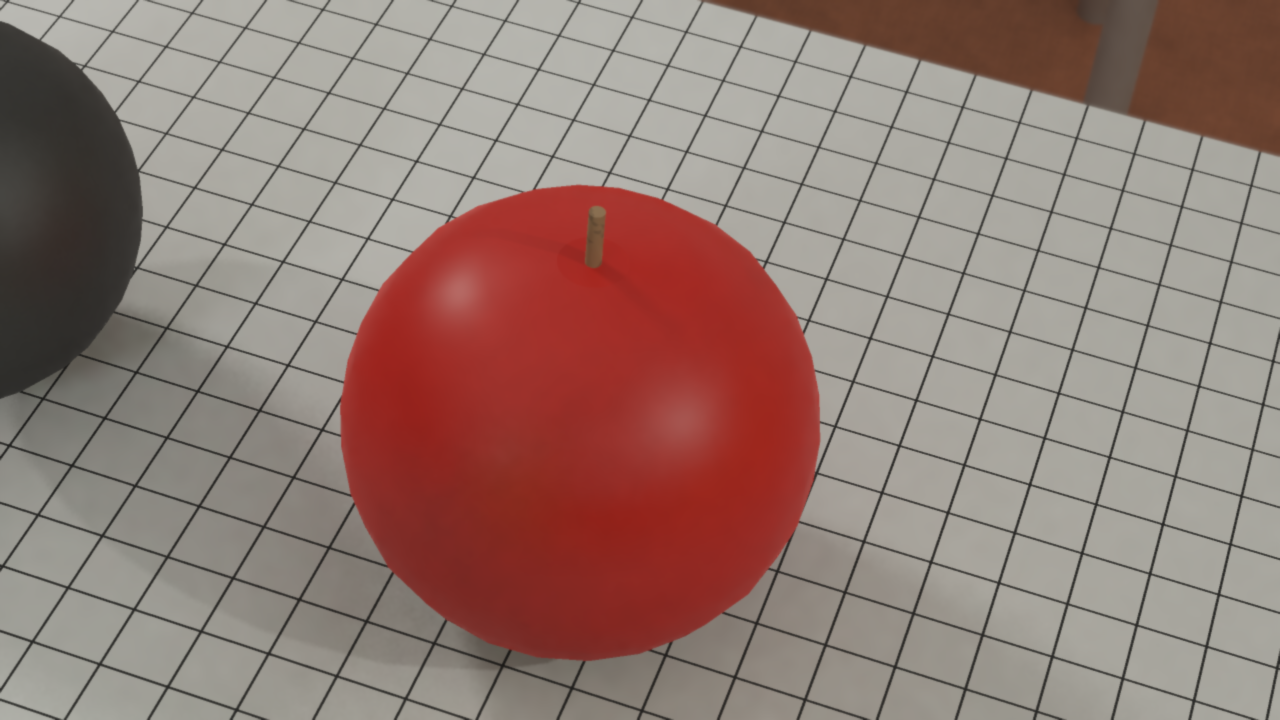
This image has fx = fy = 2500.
Tell me how far it is between the point at column 47, row 309 and the point at column 628, row 243. I need it in cm. Round it.
=> approximately 10 cm
Based on this photo, what's the distance between the point at column 80, row 561 and the point at column 6, row 165? I need it in cm. Round it.
=> approximately 7 cm
Kindly provide the distance between the point at column 688, row 584 and the point at column 95, row 279. I need it in cm. Round it.
=> approximately 11 cm
Estimate the camera's range to the point at column 628, row 243. I need it in cm. Round it.
=> approximately 38 cm
Camera-to-point at column 80, row 561 range? I need it in cm. Round it.
=> approximately 41 cm
is the point at column 6, row 165 further away than 80 cm from cam
Yes or no?
=> no
Estimate the camera's range to the point at column 47, row 309. I need it in cm. Round it.
=> approximately 40 cm
